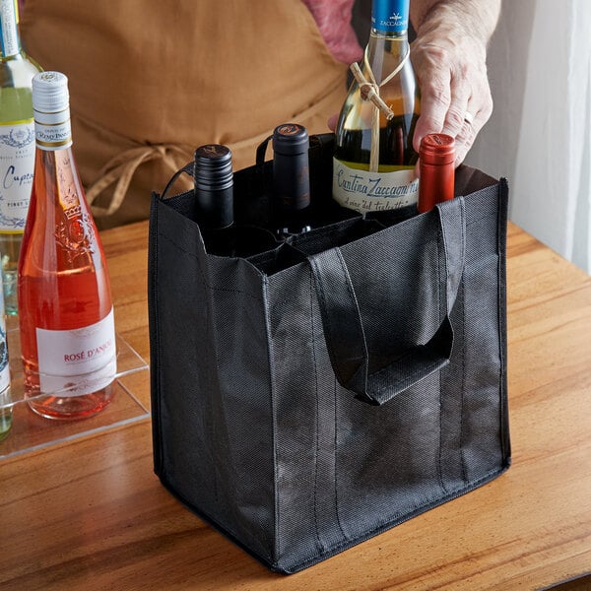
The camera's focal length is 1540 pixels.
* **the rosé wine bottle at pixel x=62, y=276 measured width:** 73 mm.
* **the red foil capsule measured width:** 26 mm.
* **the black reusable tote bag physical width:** 302 mm.
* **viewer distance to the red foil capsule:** 1177 mm.
